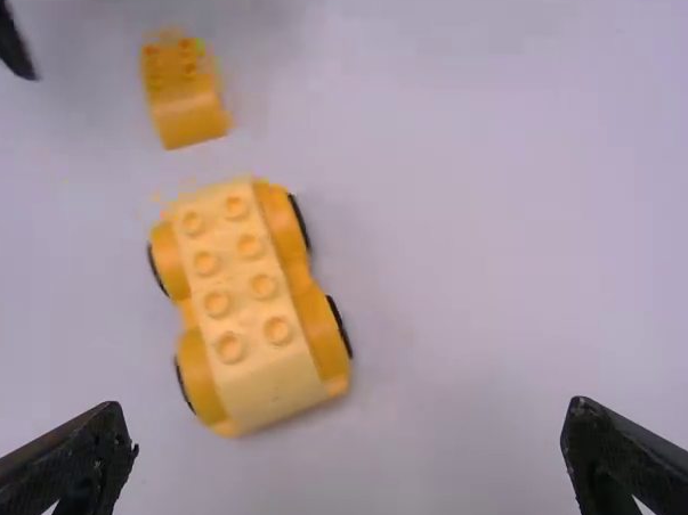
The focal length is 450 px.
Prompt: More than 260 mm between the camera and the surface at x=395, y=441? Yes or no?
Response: no

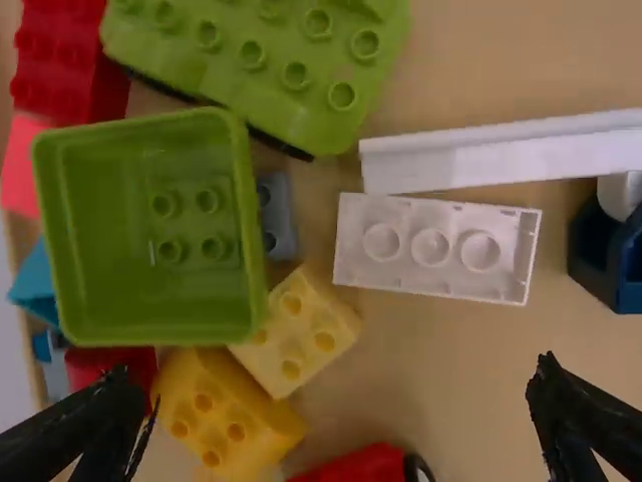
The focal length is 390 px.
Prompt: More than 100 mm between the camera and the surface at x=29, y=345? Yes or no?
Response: yes

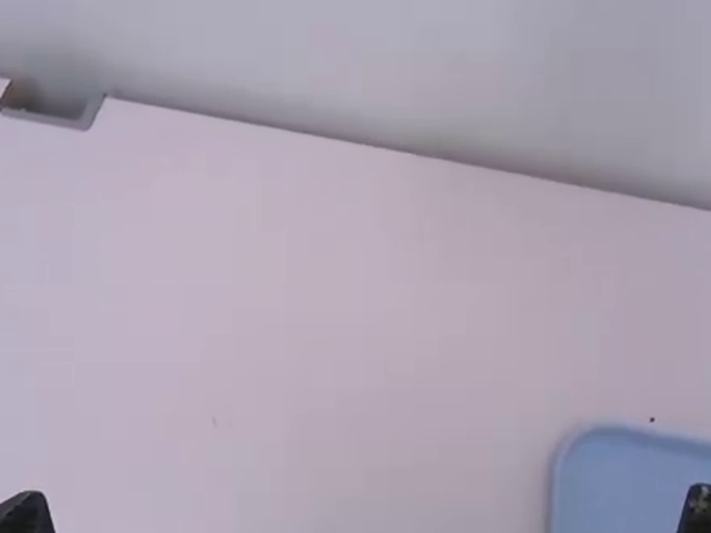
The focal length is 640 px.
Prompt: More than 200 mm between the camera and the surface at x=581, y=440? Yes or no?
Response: yes

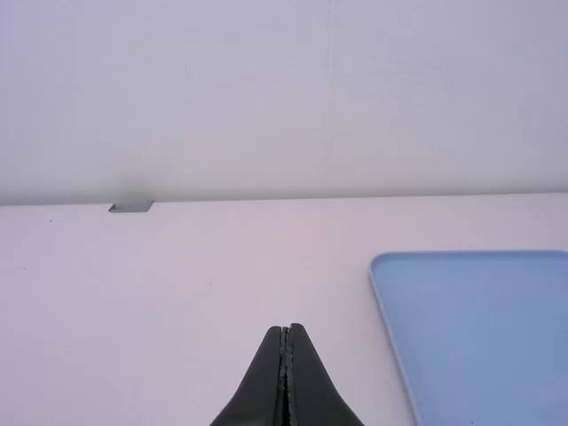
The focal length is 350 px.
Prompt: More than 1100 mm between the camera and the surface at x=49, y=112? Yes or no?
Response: no

